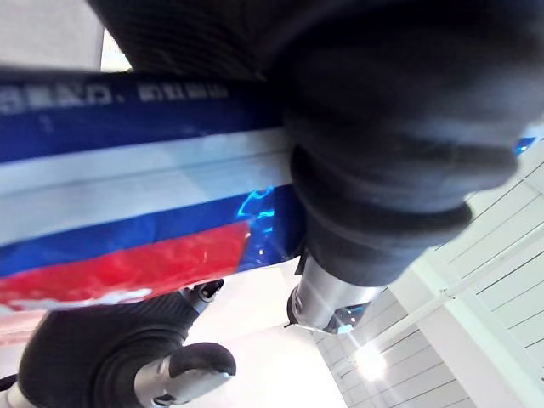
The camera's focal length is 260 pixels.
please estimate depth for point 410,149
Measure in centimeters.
Around 5.3 cm.

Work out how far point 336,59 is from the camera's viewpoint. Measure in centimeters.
5.5 cm, roughly.

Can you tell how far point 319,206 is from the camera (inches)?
Around 2.7 in.

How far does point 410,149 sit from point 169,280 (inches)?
Just about 3.1 in.

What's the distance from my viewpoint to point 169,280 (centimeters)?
That's 8.5 cm.

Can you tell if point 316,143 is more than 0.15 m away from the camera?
No

